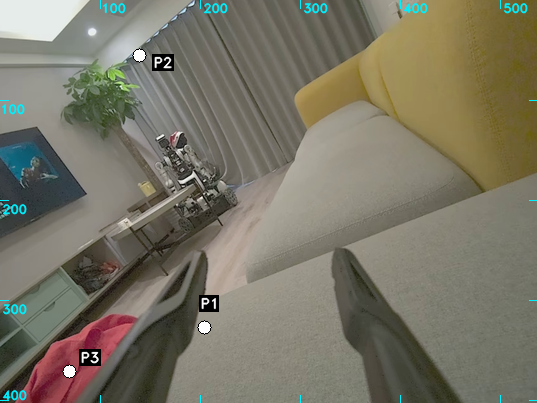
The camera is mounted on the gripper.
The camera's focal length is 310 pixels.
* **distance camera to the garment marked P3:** 41 centimeters
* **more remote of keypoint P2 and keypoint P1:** keypoint P2
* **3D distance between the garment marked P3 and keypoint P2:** 433 centimeters
